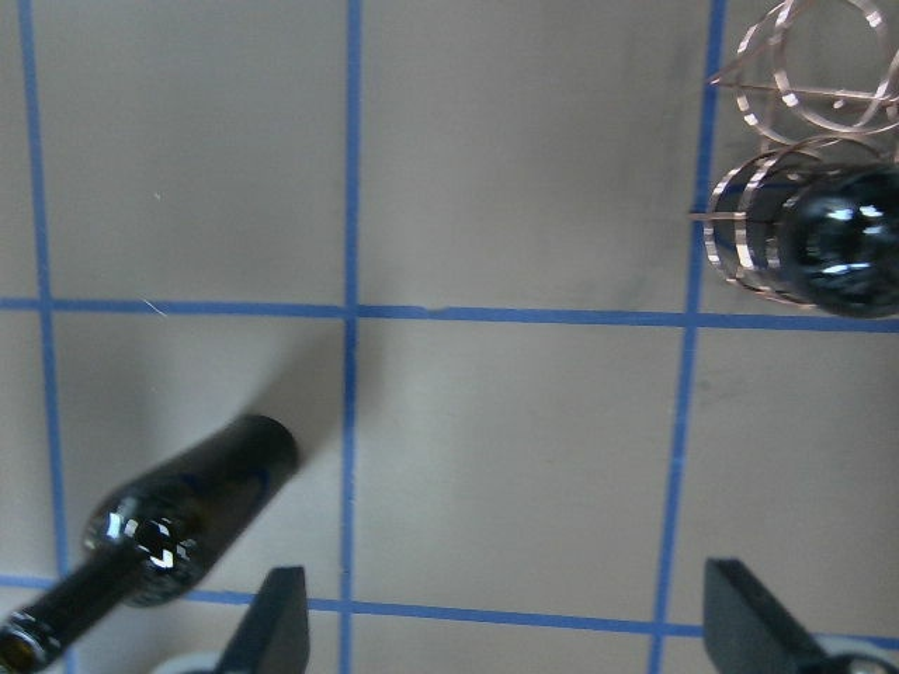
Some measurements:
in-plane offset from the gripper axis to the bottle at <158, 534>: left 166 mm; down 65 mm
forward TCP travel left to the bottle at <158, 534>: 174 mm
